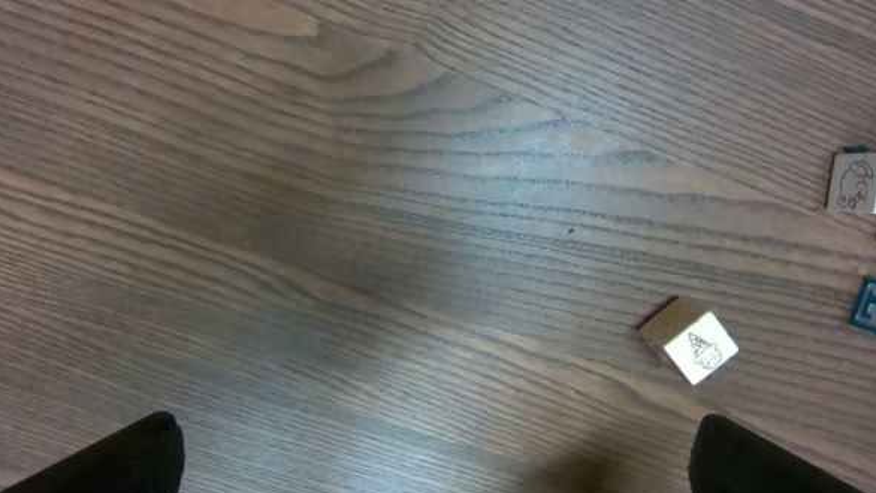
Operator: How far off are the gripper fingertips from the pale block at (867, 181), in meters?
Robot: 0.278 m.
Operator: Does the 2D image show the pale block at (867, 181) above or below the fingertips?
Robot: Above.
